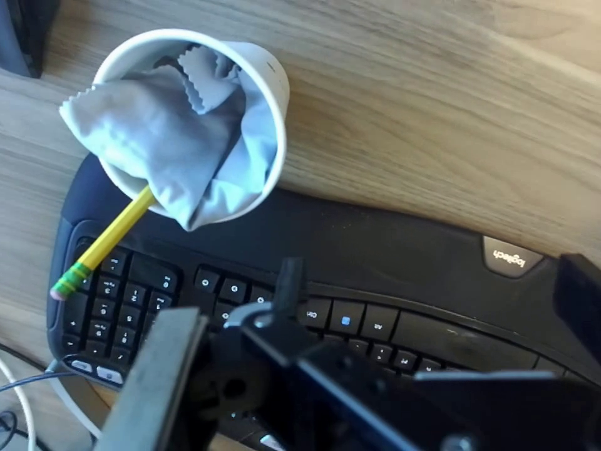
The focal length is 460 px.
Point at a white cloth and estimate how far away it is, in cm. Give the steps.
Pixel: (179, 127)
Edges: (125, 77), (261, 189)
Size in the image = √((261 - 125)² + (189 - 77)²) = 176 px
Real size ≈ 8.0 cm
Depth = focal length · real size / size in the image = 460 · 8.0 / 176 = 20.9 cm
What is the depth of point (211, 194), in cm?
21.7
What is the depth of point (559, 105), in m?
0.293
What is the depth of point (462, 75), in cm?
28.9
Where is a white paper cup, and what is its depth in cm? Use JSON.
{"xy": [154, 44], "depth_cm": 20.0}
